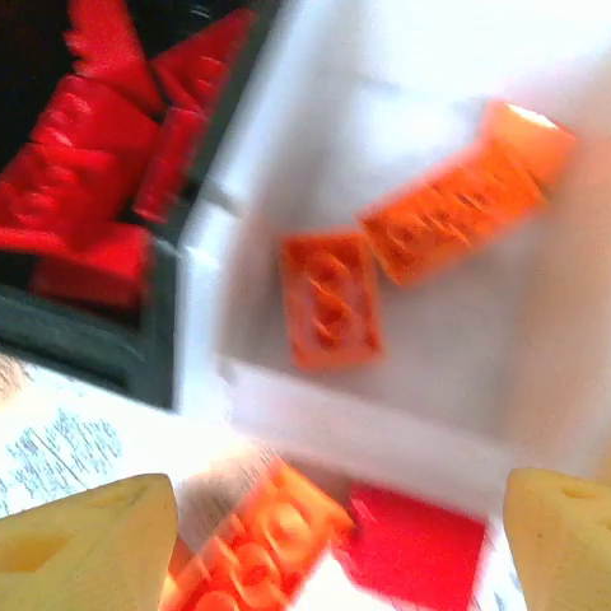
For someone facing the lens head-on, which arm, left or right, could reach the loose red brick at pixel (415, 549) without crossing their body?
left

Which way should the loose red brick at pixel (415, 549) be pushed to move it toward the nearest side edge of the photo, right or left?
right

